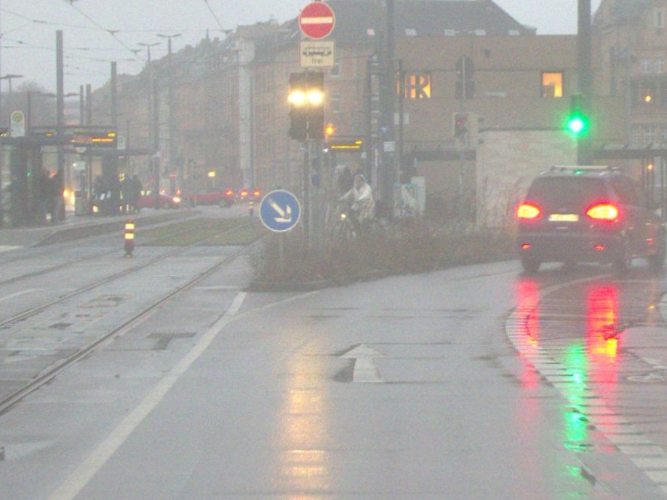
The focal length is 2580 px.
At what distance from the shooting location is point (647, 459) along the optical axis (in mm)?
14425

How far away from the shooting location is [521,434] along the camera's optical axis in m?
37.0

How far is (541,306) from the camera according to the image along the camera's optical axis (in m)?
43.1

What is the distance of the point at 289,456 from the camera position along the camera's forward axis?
37148 millimetres

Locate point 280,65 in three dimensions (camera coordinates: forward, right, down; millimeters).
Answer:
(37039, -762, -2628)

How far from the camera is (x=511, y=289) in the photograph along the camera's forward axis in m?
37.0

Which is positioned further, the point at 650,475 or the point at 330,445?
the point at 330,445

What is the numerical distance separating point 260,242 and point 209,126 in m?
1.81

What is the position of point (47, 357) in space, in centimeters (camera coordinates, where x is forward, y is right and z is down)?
(3694, -407, 152)

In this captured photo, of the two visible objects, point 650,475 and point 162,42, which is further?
point 162,42

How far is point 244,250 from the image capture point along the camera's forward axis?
37.2m

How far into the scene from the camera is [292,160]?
122 ft

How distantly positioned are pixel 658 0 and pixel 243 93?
7720 mm

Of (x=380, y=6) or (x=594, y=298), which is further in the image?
(x=380, y=6)

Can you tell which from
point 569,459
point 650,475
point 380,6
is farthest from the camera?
point 380,6

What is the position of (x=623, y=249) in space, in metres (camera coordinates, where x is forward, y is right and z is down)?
(42.72, 4.82, -0.02)

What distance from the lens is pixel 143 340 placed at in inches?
1460

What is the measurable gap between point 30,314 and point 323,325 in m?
4.19

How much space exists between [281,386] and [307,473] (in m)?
1.30

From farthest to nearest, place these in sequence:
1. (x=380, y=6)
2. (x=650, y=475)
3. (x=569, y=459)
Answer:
(x=380, y=6) → (x=569, y=459) → (x=650, y=475)

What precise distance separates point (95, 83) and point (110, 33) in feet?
2.46

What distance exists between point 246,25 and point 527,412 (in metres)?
8.47

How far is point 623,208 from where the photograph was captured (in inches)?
1684
